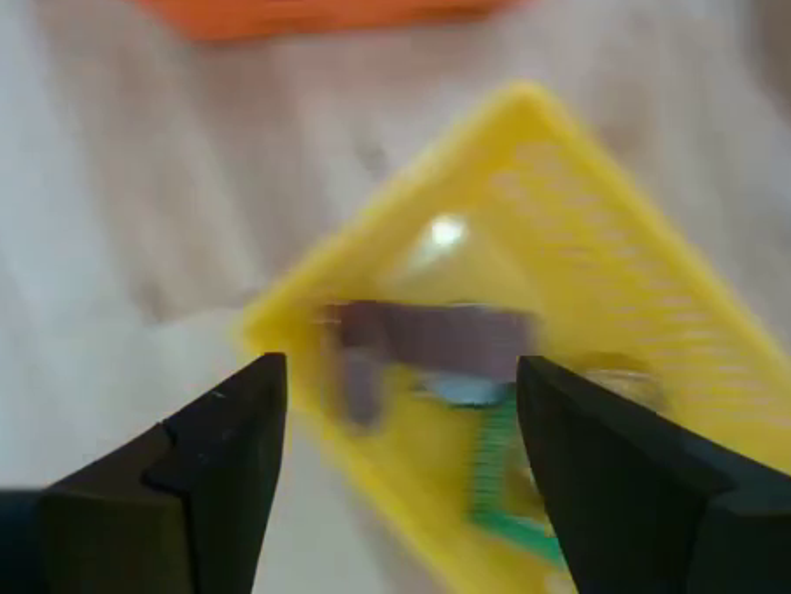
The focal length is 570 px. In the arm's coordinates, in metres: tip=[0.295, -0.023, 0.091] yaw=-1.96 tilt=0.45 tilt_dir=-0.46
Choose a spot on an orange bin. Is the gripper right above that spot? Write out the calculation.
Orange bin: pixel (226, 0)
Spot straight below the gripper: (381, 364)
Offset right in the picture ≈ -0.047 m
Offset up in the picture ≈ 0.110 m
Picture right, in the arm's axes = (cos(yaw), sin(yaw)) = (cos(-1.96), sin(-1.96)) = (-0.379, -0.925)
Picture up, in the arm's axes = (-sin(yaw), cos(yaw)) = (0.925, -0.379)
Move = offset right · picture right + offset up · picture up = -0.047 · (-0.379, -0.925) + 0.110 · (0.925, -0.379) = (0.120, 0.002) m
New position = tip + move = (0.295, -0.023) + (0.120, 0.002) = (0.415, -0.021) m
Length of the move = √(0.120² + 0.002²) = 0.120 m
Lined up (within 0.02 m)? 0.120 ≥ 0.02, so no
